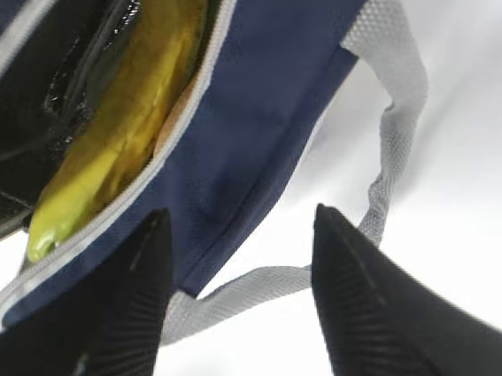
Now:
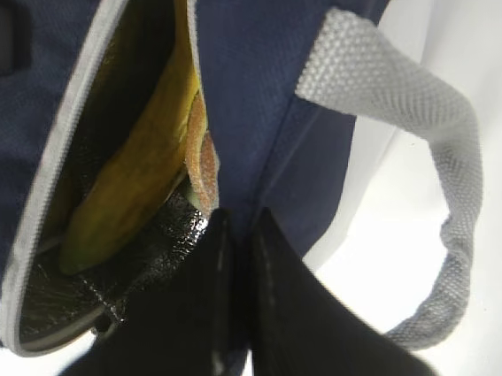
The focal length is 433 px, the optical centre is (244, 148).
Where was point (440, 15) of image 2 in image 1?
out of view
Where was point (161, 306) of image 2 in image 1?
on the gripper
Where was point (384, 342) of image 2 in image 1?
on the gripper
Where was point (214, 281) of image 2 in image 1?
on the gripper
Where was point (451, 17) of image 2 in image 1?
out of view
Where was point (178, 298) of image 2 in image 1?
on the gripper
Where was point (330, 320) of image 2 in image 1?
on the gripper
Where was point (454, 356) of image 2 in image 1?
out of view
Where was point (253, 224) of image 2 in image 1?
on the gripper
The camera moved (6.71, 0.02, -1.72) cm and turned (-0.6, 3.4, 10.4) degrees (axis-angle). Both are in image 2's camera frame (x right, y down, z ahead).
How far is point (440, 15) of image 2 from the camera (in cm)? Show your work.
In image 1: out of view, so can't triangulate
Estimated depth: about 29.5 cm
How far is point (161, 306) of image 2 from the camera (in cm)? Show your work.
In image 1: it moves with the camera, so can't triangulate
Estimated depth: about 7.4 cm
